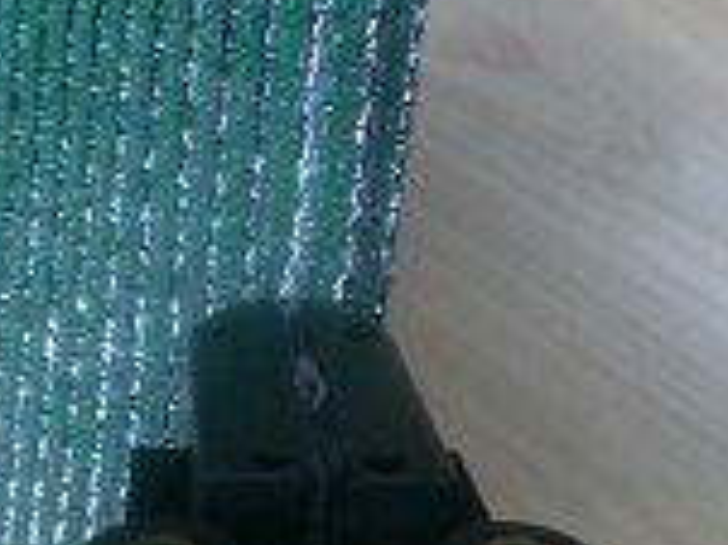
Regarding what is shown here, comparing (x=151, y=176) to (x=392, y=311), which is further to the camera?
(x=392, y=311)

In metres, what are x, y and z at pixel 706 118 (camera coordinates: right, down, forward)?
(0.073, -0.033, 0.251)

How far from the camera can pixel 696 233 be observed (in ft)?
0.816

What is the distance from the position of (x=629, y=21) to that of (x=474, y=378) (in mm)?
86

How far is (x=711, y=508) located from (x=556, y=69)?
0.103 metres

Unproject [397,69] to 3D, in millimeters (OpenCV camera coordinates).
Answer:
(3, -20, 111)

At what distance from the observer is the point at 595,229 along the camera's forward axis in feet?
0.810

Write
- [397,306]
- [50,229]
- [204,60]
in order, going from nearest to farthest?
[204,60], [50,229], [397,306]

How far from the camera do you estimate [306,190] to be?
0.389 ft

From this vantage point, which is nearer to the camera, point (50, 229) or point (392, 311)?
point (50, 229)

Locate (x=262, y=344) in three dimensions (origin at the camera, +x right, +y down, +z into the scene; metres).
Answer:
(-0.011, 0.007, 0.106)

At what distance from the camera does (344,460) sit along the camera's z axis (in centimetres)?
8.1

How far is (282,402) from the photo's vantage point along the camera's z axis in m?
0.091

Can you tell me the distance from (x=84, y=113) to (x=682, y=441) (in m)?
0.158

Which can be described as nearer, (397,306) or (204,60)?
(204,60)

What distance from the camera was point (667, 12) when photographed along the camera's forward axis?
0.252m

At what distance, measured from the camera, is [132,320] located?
0.463 ft

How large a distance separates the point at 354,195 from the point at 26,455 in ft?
0.248

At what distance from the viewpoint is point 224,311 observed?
123mm

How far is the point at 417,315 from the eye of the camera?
242mm

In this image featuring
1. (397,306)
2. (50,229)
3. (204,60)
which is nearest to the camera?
(204,60)

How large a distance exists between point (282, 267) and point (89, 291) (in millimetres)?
39
